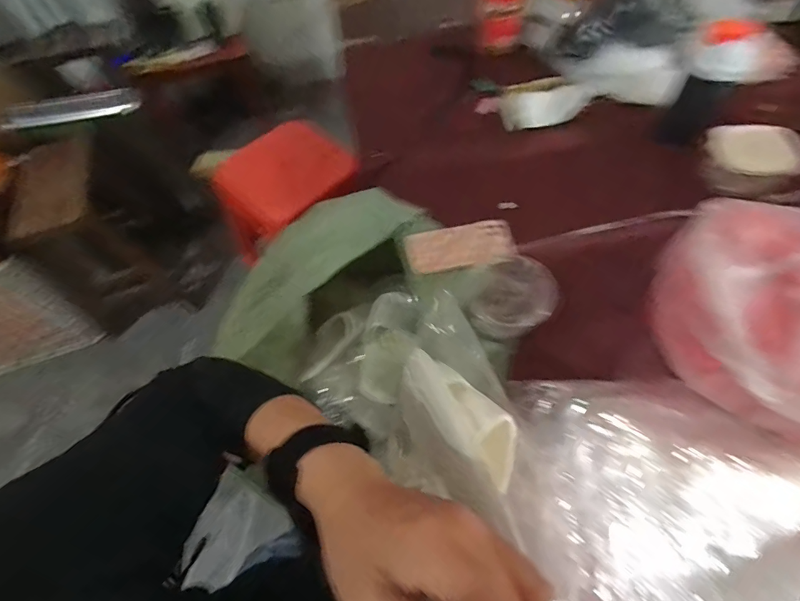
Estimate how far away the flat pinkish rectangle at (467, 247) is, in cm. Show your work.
Edges: (405, 256), (513, 238)
True size ≈ 18.3 cm
Size in pixels = sqrt((513 - 405)^2 + (256 - 238)^2) = 109 px
Focal length ≈ 410 px
Depth = focal length * true size / size in pixels = 410 * 18.3 / 109 = 68.8 cm
